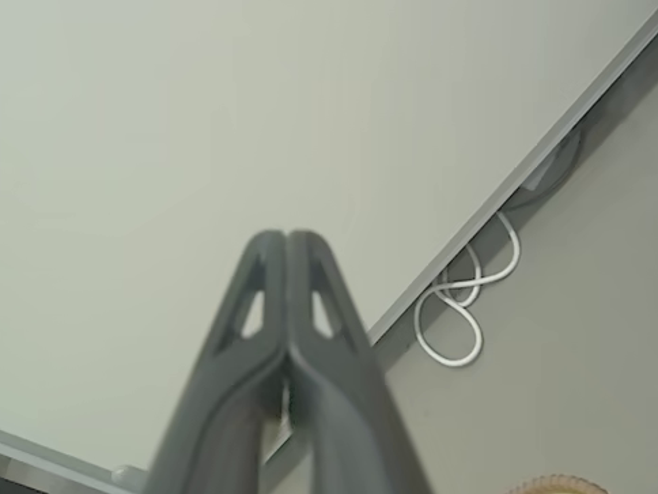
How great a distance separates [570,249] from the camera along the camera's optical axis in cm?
78.6

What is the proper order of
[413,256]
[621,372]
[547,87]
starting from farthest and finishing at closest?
[413,256] > [547,87] > [621,372]

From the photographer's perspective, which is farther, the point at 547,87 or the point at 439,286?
the point at 439,286

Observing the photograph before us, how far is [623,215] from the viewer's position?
743 mm

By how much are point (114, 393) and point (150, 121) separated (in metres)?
0.411

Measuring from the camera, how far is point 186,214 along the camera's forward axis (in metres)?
0.773

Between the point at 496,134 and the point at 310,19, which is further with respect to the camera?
the point at 496,134

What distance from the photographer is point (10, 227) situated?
752mm

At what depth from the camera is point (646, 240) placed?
70.1cm

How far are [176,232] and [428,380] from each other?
0.384 metres

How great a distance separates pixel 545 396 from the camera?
2.368 ft

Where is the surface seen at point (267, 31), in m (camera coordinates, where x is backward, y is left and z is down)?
(-0.670, 0.064, -0.221)

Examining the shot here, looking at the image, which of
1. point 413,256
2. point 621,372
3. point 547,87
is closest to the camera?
point 621,372

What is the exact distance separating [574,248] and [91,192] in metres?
0.558

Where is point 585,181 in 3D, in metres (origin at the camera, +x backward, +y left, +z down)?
(-0.811, -0.307, -0.080)

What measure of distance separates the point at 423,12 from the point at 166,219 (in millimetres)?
369

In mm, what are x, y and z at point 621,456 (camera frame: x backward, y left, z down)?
(-619, -264, 189)

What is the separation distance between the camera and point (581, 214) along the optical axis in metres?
0.796

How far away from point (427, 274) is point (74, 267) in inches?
17.36

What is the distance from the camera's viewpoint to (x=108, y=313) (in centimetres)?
83.6

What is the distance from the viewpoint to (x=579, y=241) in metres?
0.777

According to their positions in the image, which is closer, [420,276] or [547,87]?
[547,87]

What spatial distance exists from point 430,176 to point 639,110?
0.258 metres
